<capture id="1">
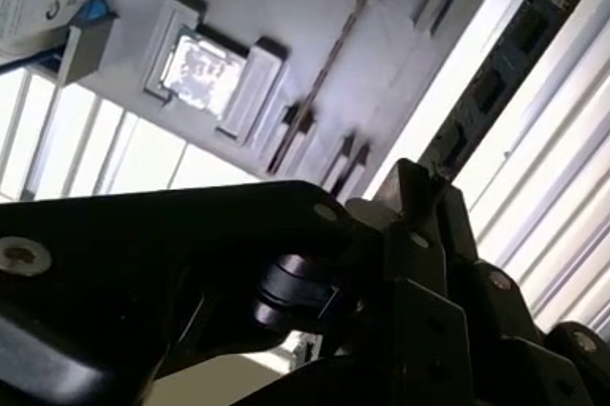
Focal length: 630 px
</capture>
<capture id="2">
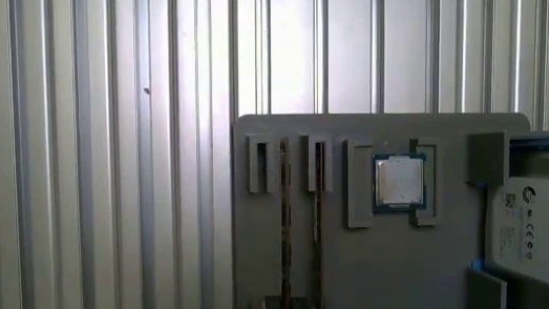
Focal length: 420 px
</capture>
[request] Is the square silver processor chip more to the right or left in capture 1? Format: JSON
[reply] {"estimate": "left"}
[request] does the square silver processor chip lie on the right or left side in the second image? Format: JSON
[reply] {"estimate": "right"}
